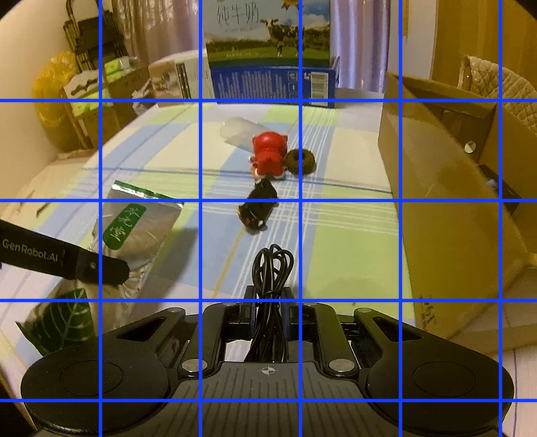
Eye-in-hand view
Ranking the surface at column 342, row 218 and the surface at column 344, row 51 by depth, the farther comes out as the surface at column 344, row 51.
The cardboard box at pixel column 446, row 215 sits 13 cm from the camera.
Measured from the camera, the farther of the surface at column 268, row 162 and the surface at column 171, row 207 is the surface at column 268, row 162.
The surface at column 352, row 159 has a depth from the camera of 34 cm.
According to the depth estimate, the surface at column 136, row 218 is 20 cm from the camera.
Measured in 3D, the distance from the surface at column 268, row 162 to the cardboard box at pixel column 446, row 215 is 22 cm.
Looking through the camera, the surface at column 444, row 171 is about 13 cm away.
